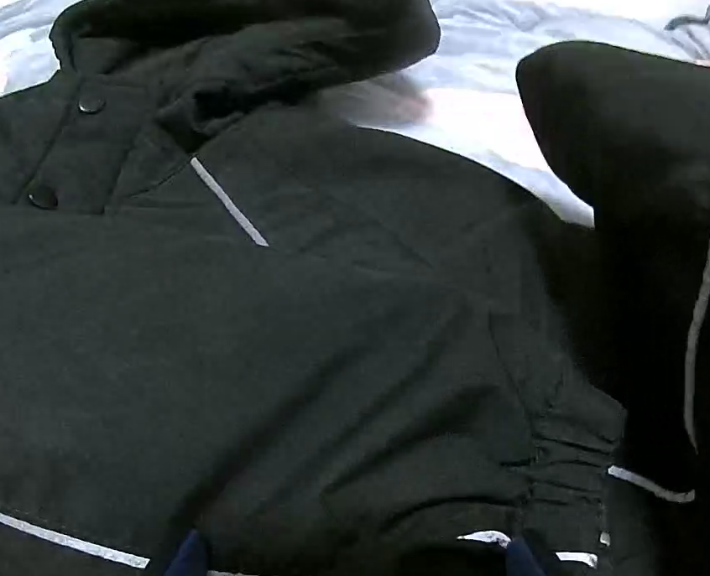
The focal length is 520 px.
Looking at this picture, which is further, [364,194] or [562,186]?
[562,186]

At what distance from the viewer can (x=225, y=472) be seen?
116 mm

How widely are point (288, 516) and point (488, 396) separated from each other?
0.206 feet

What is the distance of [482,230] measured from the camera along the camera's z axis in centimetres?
20.4

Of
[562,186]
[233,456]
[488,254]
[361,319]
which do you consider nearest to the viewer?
[233,456]

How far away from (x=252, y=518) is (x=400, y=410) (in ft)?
0.154

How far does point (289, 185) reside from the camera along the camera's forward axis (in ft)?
0.710

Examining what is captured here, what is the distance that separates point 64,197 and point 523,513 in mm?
215

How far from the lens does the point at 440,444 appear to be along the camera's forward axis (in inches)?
5.03

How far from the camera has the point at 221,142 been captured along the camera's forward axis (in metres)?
0.230

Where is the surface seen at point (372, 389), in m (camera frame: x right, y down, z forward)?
(0.005, 0.026, 0.134)

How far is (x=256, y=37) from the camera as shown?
257 mm

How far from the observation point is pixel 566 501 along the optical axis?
0.398 ft

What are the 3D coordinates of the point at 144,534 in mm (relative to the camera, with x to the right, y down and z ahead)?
(-50, 56, 104)

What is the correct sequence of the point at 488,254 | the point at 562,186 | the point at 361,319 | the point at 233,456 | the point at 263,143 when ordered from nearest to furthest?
the point at 233,456, the point at 361,319, the point at 488,254, the point at 263,143, the point at 562,186

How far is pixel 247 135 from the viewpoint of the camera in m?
0.233

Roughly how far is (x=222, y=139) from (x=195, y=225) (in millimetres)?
59

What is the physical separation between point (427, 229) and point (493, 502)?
0.369 feet

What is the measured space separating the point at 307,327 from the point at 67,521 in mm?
82

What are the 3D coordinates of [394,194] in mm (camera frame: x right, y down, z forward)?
(16, -40, 216)

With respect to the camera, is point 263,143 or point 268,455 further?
point 263,143

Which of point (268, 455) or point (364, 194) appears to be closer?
point (268, 455)

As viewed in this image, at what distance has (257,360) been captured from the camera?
5.29 inches
